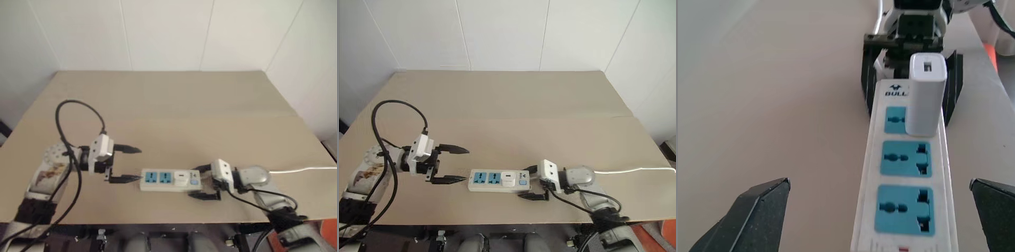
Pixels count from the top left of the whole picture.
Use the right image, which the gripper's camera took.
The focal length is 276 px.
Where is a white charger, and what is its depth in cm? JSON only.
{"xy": [925, 93], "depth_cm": 16.4}
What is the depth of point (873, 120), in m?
0.207
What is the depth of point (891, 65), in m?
0.278
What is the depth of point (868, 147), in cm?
18.7
